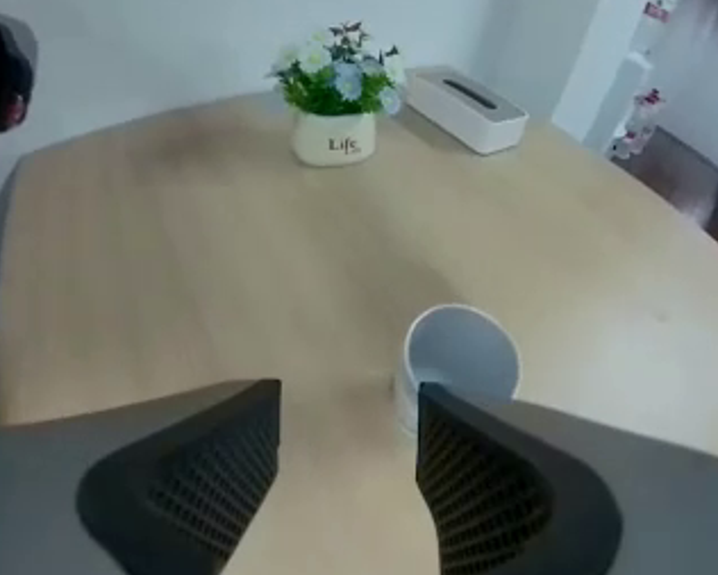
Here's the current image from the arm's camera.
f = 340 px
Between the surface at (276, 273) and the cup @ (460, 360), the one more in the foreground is the cup @ (460, 360).
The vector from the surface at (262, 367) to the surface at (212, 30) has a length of 58 centimeters.
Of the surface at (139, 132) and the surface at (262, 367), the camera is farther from the surface at (139, 132).
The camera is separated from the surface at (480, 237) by 43 centimeters.
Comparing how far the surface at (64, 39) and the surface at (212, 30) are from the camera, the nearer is the surface at (64, 39).
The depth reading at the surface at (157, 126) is 49 centimeters.
